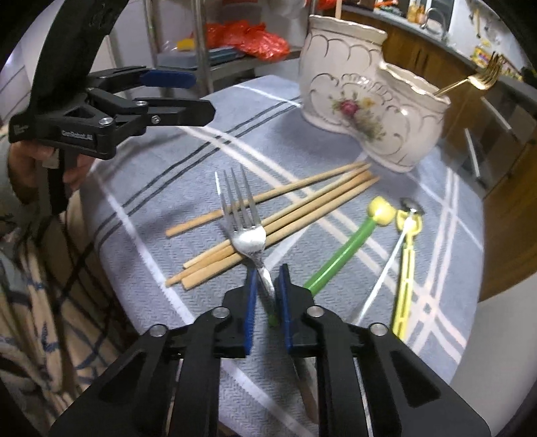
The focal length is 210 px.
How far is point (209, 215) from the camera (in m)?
0.152
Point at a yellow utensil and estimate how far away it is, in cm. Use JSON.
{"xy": [401, 313], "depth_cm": 11.1}
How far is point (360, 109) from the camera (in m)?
0.168
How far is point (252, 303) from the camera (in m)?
0.092
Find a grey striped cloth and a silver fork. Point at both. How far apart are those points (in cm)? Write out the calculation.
Grey striped cloth: pixel (157, 184), depth ≈ 16.8 cm
Silver fork: pixel (247, 232), depth ≈ 13.9 cm
Difference across the image ≈ 9.7 cm
Depth difference = 16.8 - 13.9 = 2.9 cm
Straight-line distance = √(difference across the image² + depth difference²) = √(9.7² + 2.9²) = 10.1 cm
